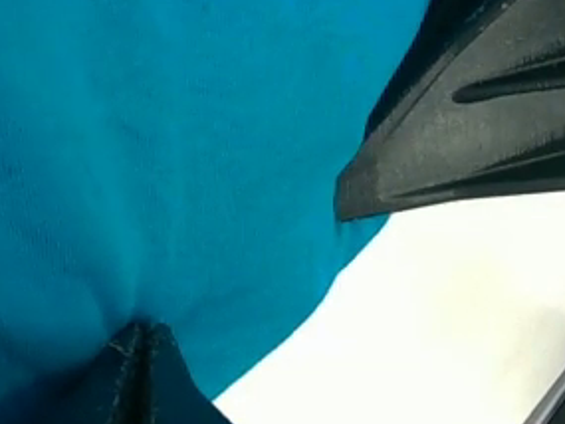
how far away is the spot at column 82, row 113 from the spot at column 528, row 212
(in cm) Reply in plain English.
Going straight from the spot at column 528, row 212 to the spot at column 82, row 113 covers 24.7 centimeters.

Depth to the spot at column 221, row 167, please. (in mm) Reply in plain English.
Along the camera's viewing axis, the spot at column 221, row 167 is 144 millimeters out.

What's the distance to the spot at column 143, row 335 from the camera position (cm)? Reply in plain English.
From where the picture was taken, the spot at column 143, row 335 is about 13.9 centimeters away.

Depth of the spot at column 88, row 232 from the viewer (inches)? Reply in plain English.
The camera sees the spot at column 88, row 232 at a depth of 4.8 inches.

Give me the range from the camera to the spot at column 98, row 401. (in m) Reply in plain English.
From the viewpoint of this photo, the spot at column 98, row 401 is 0.103 meters away.

